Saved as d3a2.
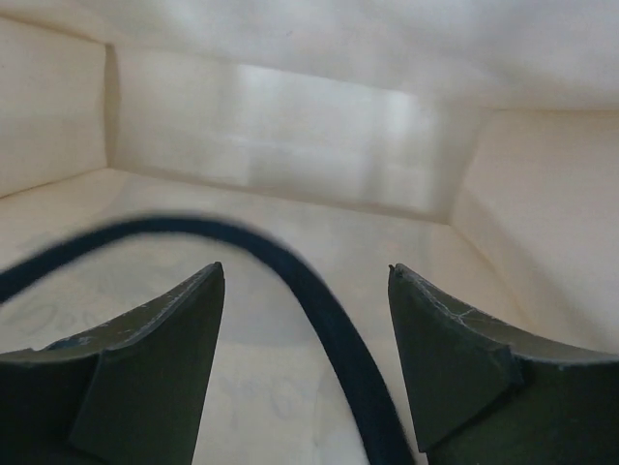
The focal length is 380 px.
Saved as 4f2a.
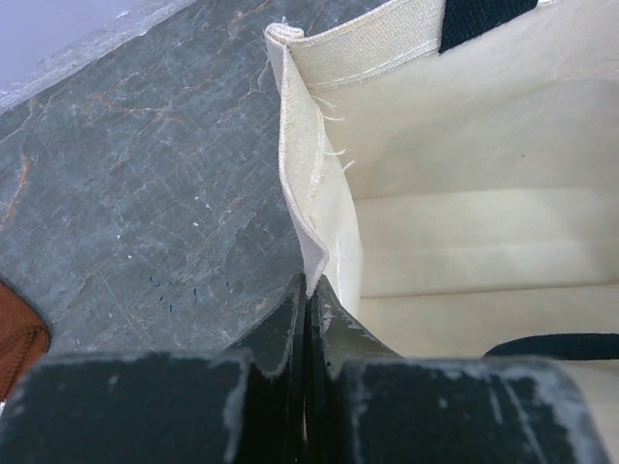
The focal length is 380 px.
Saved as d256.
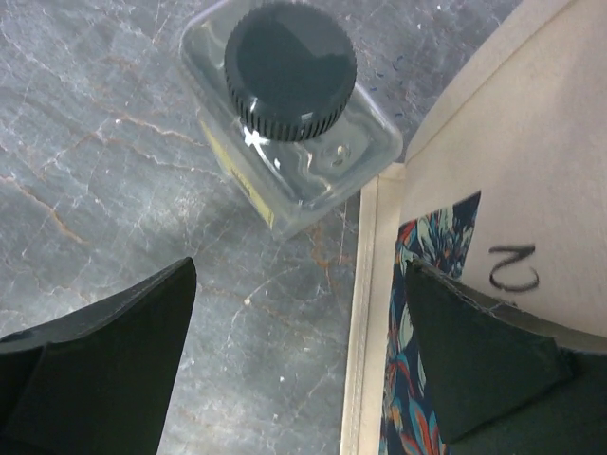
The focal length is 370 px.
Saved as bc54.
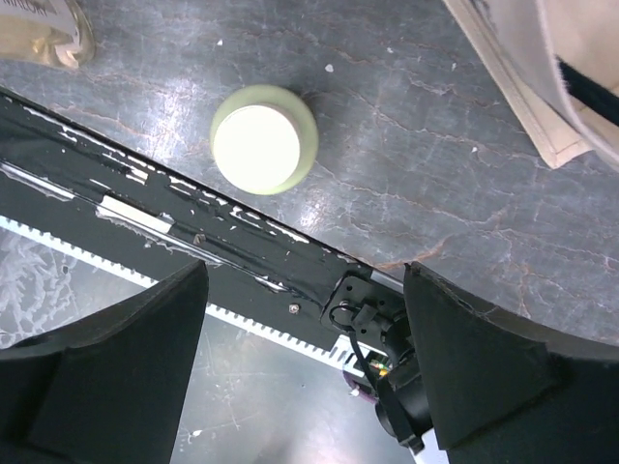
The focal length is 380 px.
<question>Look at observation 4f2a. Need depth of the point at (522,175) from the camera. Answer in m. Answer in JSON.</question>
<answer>{"result_m": 0.284}</answer>
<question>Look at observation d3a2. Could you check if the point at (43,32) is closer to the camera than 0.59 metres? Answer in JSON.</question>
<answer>{"result": true}</answer>
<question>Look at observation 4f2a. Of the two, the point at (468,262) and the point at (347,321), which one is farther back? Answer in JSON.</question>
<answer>{"result": "point at (468,262)"}</answer>
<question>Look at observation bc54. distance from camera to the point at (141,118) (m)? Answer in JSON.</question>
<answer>{"result_m": 0.348}</answer>
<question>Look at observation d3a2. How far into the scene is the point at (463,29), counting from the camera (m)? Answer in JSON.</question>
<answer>{"result_m": 0.270}</answer>
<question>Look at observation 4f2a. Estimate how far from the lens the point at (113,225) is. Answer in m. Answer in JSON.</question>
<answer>{"result_m": 0.375}</answer>
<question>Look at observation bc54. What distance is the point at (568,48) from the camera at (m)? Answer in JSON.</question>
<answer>{"result_m": 0.331}</answer>
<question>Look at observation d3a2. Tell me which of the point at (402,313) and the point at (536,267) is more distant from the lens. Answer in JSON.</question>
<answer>{"result": "point at (536,267)"}</answer>
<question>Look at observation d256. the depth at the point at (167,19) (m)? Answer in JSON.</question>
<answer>{"result_m": 0.273}</answer>
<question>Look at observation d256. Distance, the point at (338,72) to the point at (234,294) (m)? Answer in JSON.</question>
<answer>{"result_m": 0.192}</answer>
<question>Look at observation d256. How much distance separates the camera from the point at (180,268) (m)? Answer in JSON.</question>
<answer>{"result_m": 0.131}</answer>
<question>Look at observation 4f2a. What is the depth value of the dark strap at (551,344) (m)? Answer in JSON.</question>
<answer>{"result_m": 0.286}</answer>
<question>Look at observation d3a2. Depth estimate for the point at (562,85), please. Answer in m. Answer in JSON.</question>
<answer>{"result_m": 0.269}</answer>
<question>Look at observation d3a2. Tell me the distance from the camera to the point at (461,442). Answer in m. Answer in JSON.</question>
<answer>{"result_m": 0.082}</answer>
